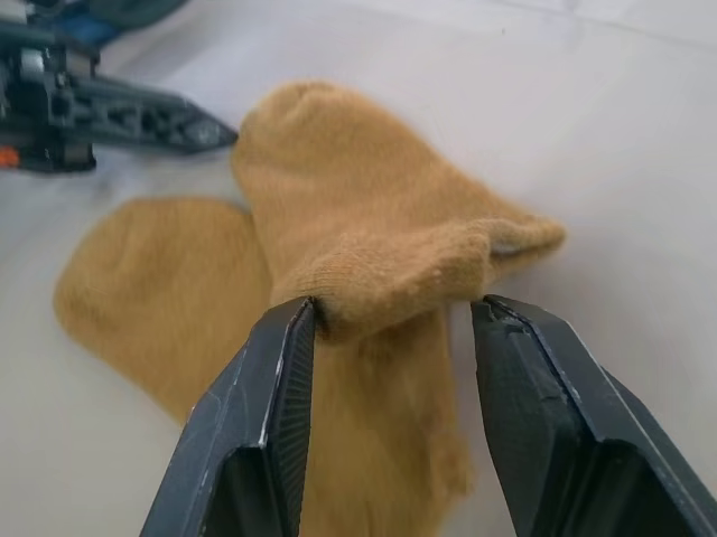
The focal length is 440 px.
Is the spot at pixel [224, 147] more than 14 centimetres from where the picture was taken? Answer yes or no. Yes.
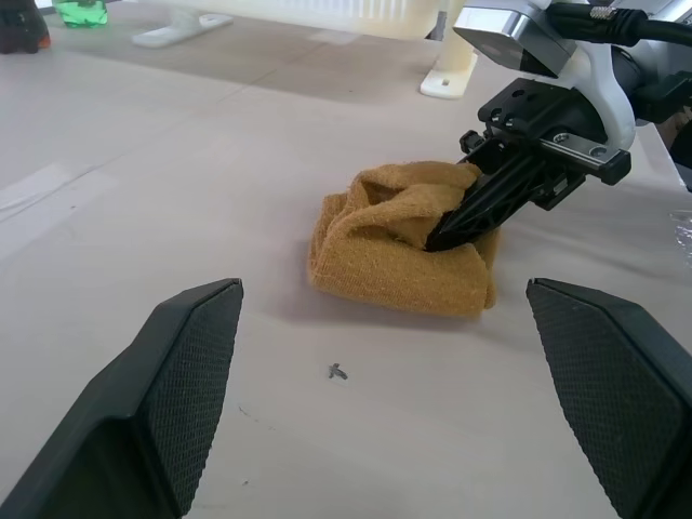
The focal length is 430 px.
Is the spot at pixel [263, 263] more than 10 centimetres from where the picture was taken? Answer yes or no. Yes.
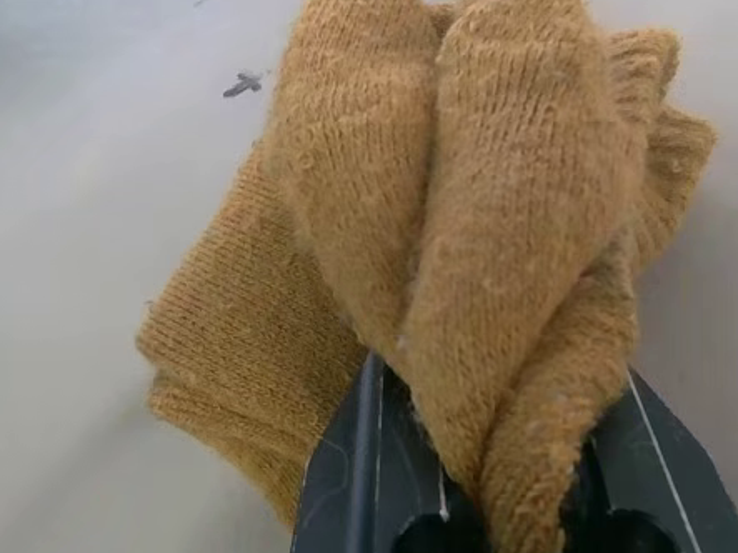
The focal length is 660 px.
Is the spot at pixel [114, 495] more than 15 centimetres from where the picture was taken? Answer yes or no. No.
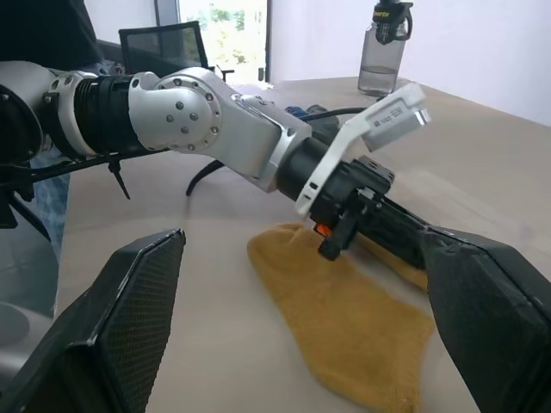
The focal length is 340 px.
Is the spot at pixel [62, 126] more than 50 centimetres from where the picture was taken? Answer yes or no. No.
